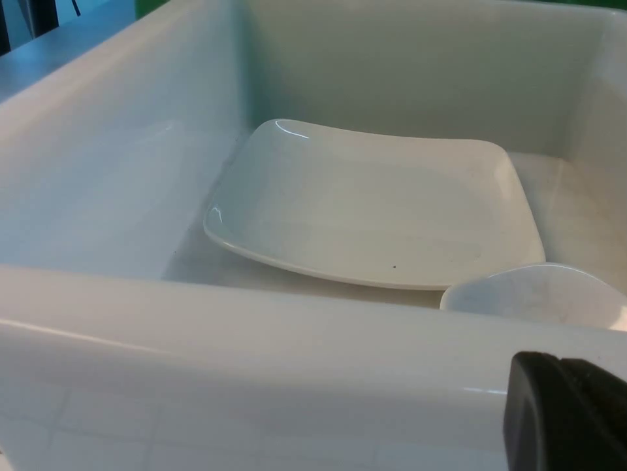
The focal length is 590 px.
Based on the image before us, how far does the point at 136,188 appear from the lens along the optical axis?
365 mm

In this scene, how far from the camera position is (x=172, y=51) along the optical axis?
0.417 meters

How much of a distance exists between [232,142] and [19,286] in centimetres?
40.8

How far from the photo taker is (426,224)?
46.4 centimetres

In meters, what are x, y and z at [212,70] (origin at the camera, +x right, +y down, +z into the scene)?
(-0.084, -0.138, 0.499)

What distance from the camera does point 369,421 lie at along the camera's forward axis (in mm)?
137

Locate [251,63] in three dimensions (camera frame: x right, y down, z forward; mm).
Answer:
(-61, -170, 587)

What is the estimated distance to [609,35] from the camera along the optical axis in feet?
1.727

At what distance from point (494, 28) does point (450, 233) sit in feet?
0.733

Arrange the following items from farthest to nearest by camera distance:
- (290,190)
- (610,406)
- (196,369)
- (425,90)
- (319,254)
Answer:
(425,90) > (290,190) > (319,254) > (196,369) > (610,406)

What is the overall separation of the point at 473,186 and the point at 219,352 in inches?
16.73

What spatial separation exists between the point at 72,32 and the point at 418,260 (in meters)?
0.703

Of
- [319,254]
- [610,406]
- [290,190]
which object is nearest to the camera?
[610,406]

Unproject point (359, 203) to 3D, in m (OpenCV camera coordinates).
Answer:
(0.038, -0.026, 0.487)

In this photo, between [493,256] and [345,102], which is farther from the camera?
[345,102]

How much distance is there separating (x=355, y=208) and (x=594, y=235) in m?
0.190

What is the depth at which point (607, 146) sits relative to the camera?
1.648 ft

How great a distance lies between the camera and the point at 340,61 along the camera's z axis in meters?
0.579

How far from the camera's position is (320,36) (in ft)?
1.866

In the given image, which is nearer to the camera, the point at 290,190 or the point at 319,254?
the point at 319,254

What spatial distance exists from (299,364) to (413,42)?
1.598ft

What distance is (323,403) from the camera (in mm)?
136

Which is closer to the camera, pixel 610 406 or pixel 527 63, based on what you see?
pixel 610 406
